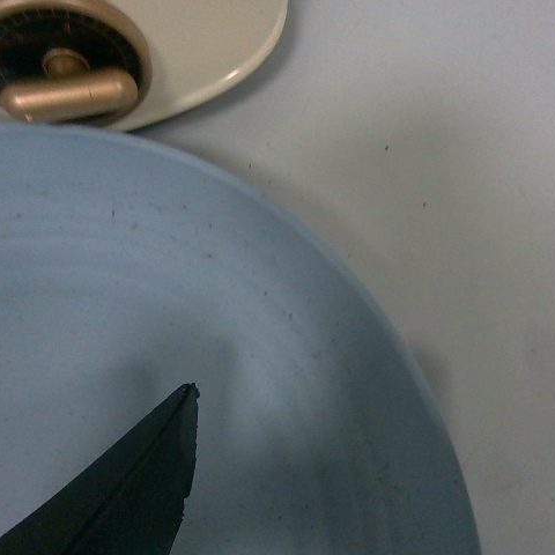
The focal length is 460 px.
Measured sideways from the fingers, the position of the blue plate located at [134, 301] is 6.2 cm to the left.
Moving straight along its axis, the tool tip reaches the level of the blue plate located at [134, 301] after 3.1 cm.
